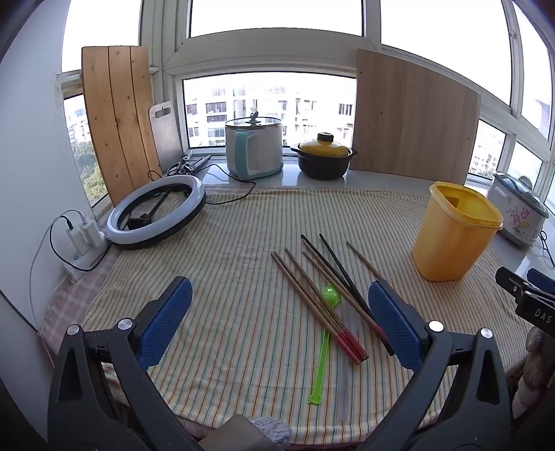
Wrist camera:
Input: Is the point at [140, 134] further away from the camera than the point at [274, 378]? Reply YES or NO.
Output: YES
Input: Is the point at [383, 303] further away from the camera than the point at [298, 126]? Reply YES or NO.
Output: NO
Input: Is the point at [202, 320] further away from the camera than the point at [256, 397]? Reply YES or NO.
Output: YES
